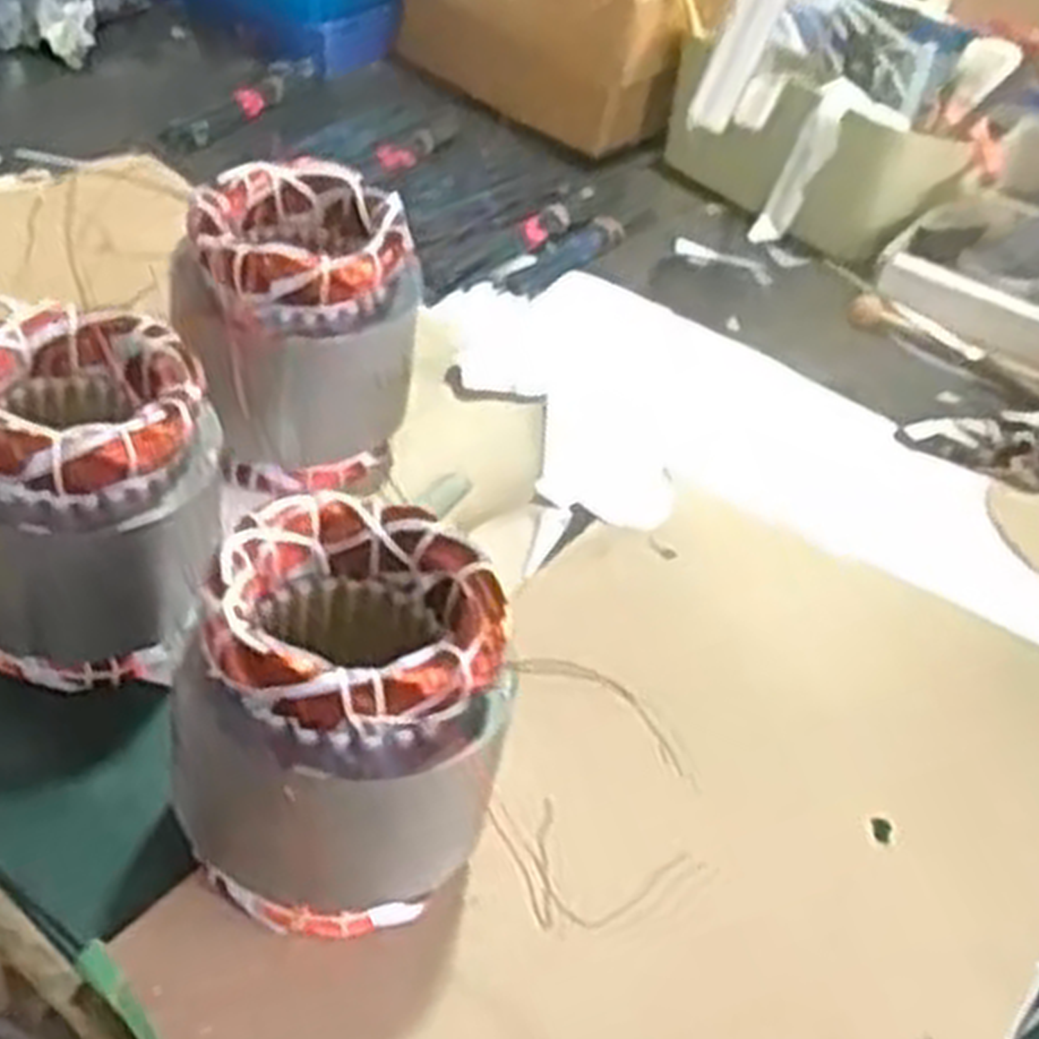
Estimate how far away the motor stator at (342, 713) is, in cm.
65.2
